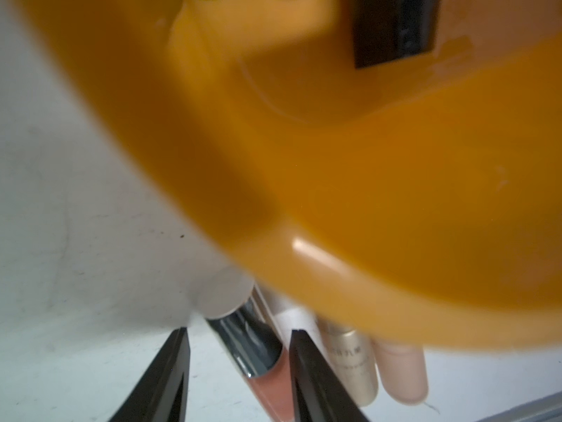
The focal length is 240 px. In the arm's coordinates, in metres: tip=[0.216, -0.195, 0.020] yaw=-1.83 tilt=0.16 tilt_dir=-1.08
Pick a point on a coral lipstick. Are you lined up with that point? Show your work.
Coral lipstick: at (257, 351)
Going straight down, the gripper lands at: (248, 341)
Offset right in the image ≈ 0.002 m
Offset up in the image ≈ 0.009 m (as if seen from straight overhead; perspective puts the point's pixel below the landing spot)
Image right, in the arm's axes = (cos(yaw), sin(yaw)) = (cos(-1.83), sin(-1.83)) = (-0.256, -0.967)
Image up, in the arm's axes = (-sin(yaw), cos(yaw)) = (0.967, -0.256)
Move = offset right × image right + offset up × image up = 0.002 × (-0.256, -0.967) + 0.009 × (0.967, -0.256) = (0.008, -0.004) m
New position = tip + move = (0.216, -0.195) + (0.008, -0.004) = (0.224, -0.199) m
Length of the move = √(0.008² + (-0.004)²) = 0.009 m
Lined up (within 0.02 m)? 0.009 < 0.02, so yes
